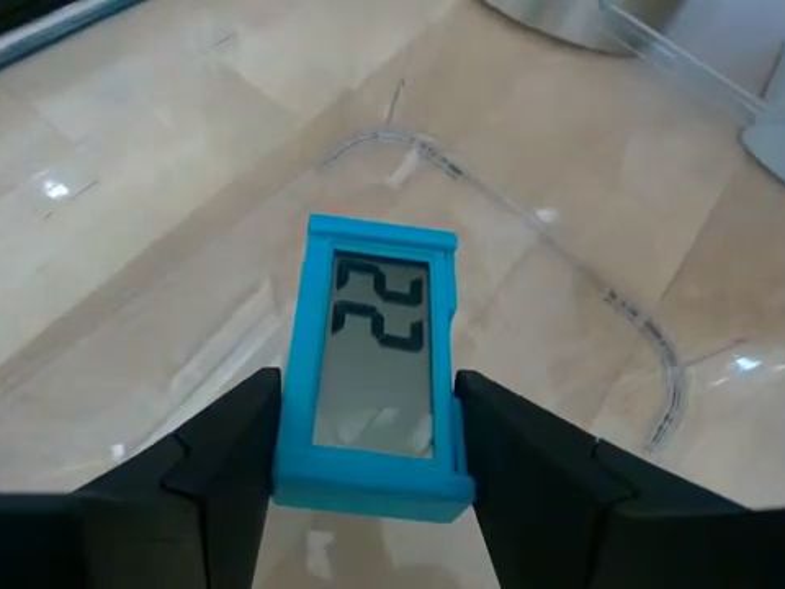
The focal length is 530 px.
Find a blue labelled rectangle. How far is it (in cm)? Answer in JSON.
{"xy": [380, 364], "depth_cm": 10.1}
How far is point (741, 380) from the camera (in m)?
0.176
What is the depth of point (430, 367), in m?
0.102
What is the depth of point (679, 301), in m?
0.187
